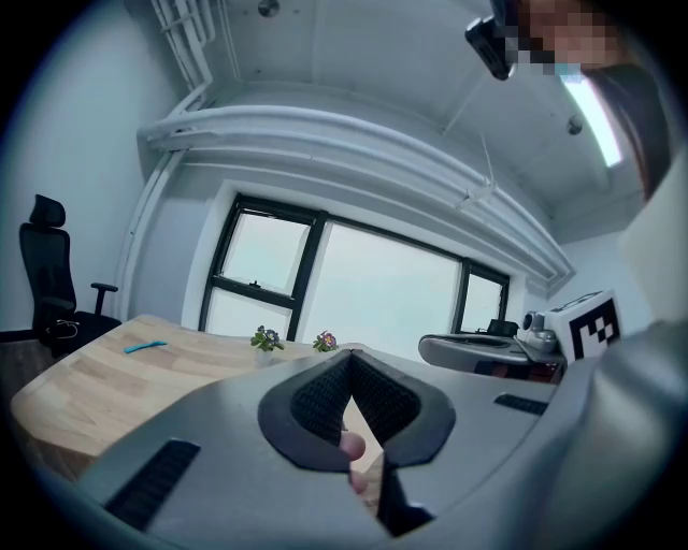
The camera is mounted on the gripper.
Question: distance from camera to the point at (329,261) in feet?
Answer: 4.9 ft

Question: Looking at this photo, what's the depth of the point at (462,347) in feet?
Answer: 0.4 ft

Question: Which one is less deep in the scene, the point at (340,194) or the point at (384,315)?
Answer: the point at (340,194)

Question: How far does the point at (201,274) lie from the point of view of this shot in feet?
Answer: 3.8 ft

